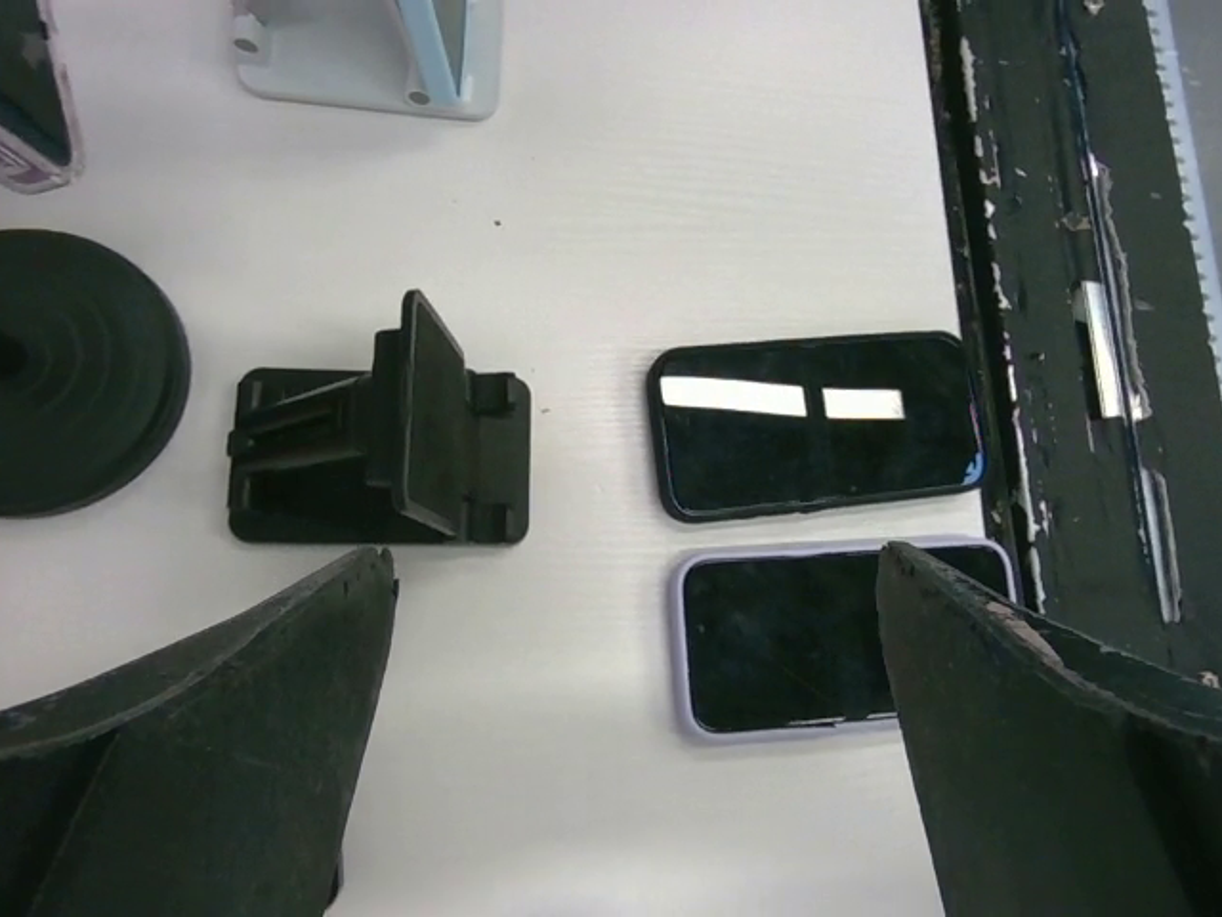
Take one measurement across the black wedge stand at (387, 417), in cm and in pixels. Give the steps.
Physical size: about 10.9 cm
Opposite edges: (237, 417), (529, 417)
Apparent size = 529 - 237 = 292 px
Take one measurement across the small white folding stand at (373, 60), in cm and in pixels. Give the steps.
Physical size: about 10.9 cm
Opposite edges: (237, 60), (499, 60)
Apparent size = 499 - 237 = 262 px
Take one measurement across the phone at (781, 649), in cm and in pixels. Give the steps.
Physical size: about 7.5 cm
Opposite edges: (775, 550), (788, 736)
Apparent size = sqrt((788 - 775)^2 + (736 - 550)^2) = 186 px
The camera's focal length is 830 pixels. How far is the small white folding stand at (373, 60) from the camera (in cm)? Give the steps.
Depth = focal length * physical size / apparent size = 830 * 10.9 / 262 = 34.5 cm
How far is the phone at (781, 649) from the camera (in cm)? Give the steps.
Depth = focal length * physical size / apparent size = 830 * 7.5 / 186 = 33.5 cm
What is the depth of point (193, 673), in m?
0.09
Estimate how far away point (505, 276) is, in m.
0.36
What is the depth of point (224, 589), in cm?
31.5
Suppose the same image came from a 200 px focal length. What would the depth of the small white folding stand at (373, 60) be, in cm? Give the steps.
Depth = focal length * physical size / apparent size = 200 * 10.9 / 262 = 8.3 cm
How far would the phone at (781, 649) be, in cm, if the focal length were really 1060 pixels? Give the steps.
Depth = focal length * physical size / apparent size = 1060 * 7.5 / 186 = 42.7 cm
